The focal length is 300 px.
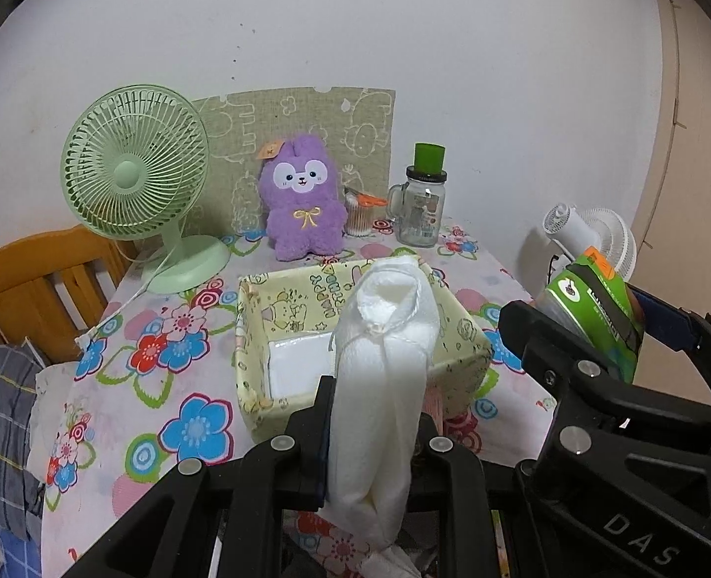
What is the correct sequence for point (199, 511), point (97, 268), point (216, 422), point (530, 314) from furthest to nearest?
point (97, 268), point (216, 422), point (530, 314), point (199, 511)

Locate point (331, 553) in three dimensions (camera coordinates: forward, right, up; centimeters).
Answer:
(16.8, -1.9, -20.2)

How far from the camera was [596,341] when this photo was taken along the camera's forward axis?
0.079 meters

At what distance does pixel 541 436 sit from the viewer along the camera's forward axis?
0.805 ft

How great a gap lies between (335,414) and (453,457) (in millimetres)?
34

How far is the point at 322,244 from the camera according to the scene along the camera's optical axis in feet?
1.632

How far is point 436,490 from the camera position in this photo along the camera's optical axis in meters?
0.062

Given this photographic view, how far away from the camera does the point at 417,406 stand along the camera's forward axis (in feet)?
0.250

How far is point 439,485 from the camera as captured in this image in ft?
0.209

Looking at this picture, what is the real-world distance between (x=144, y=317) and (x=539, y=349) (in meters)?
0.473

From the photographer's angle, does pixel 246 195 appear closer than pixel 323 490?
No

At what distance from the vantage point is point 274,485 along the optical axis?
2.33 inches

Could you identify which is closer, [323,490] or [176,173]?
[323,490]

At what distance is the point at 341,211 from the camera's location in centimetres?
50.9

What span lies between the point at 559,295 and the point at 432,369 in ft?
0.432

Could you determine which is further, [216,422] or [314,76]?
[314,76]

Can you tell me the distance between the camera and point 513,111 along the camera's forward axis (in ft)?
1.828

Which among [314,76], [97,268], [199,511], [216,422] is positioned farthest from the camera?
[97,268]

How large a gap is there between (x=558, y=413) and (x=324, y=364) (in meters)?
0.279

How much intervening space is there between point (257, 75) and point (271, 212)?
0.862 ft

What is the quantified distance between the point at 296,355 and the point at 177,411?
0.489ft

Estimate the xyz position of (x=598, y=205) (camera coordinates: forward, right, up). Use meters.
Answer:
(0.785, 0.847, 0.309)

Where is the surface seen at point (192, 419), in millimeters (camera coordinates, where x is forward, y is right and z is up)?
(257, -166, -130)
